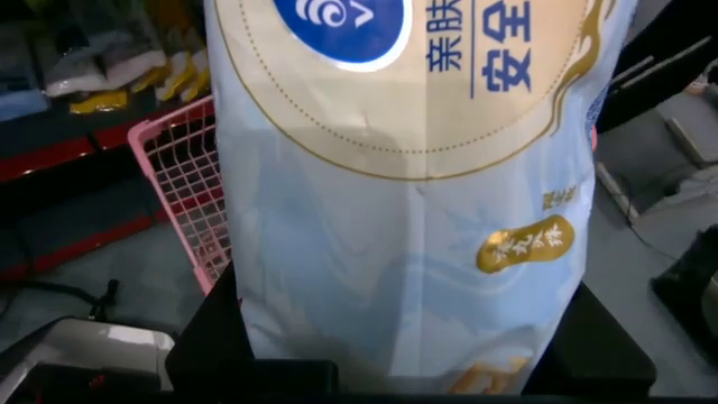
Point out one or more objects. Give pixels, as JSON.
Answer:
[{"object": "tissue pack", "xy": [416, 202]}]

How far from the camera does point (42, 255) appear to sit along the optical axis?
1024 millimetres

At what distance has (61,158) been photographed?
73.6cm

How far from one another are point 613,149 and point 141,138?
6.416 ft

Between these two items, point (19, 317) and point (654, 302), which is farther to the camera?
point (654, 302)

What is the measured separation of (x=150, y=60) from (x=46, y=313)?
2.637 feet

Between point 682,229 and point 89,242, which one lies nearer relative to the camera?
point 89,242

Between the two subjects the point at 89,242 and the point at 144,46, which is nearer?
the point at 144,46

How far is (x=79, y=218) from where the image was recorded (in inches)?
41.57

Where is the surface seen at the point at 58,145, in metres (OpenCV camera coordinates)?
(-0.590, -0.114, 0.721)

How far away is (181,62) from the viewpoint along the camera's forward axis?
76.5 cm

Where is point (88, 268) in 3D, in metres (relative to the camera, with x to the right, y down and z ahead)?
(-0.787, 0.189, 1.066)

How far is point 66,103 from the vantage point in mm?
729

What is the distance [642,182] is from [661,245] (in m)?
0.289

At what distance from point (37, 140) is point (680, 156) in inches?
94.32

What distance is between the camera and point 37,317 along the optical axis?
1024 mm

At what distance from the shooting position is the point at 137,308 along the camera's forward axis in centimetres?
107.4

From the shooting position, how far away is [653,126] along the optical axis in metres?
1.843
